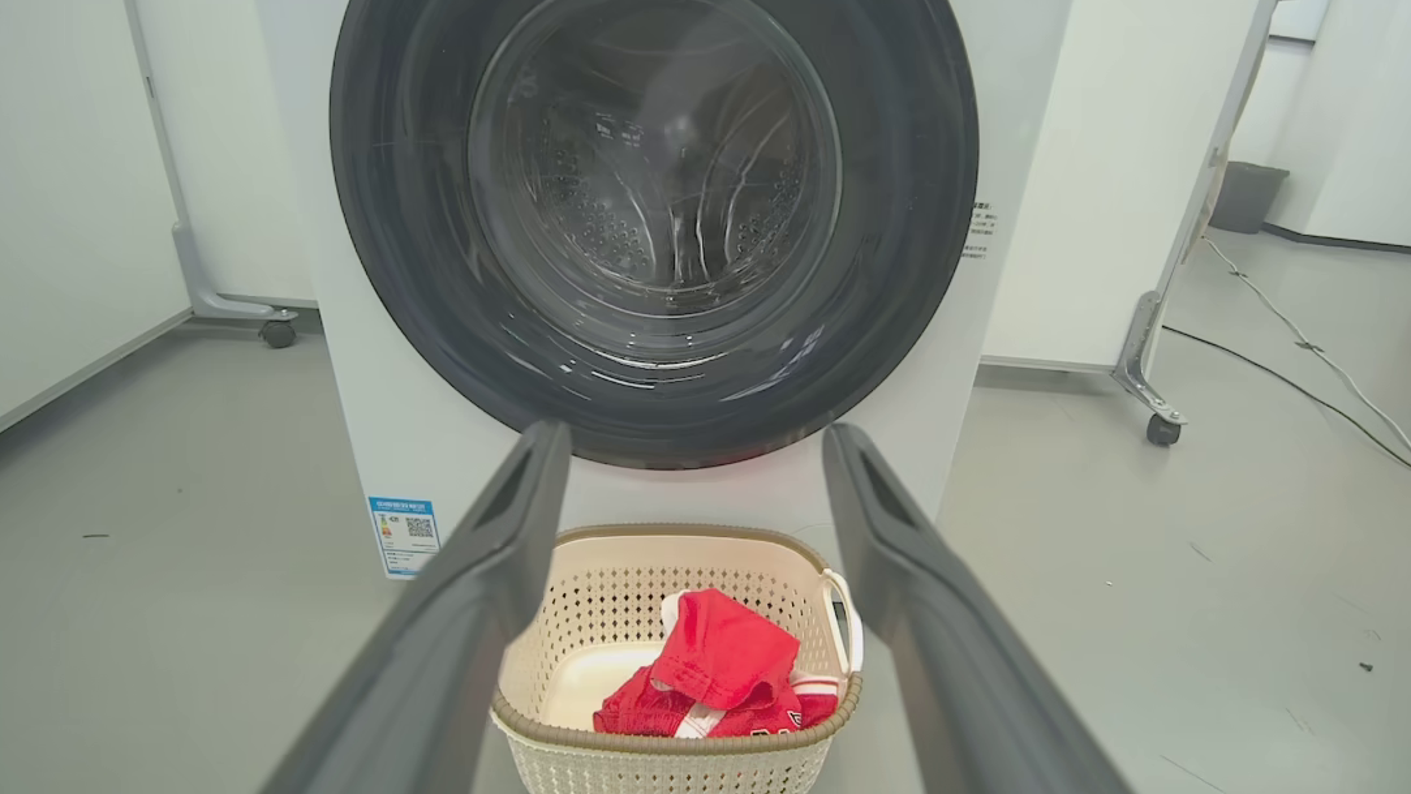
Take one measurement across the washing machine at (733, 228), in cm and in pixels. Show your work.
Actual size ≈ 55.9 cm
Opposite edges: (305, 228), (1010, 228)
Apparent size = 1010 − 305 = 705 px
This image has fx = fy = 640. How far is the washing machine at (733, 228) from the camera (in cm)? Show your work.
Depth = focal length × actual size / apparent size = 640 × 55.9 / 705 = 50.7 cm
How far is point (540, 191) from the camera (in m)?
0.534
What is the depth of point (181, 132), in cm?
102.4
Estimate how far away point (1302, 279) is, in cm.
184.2
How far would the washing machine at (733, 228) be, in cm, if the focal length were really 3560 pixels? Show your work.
Depth = focal length × actual size / apparent size = 3560 × 55.9 / 705 = 282.3 cm
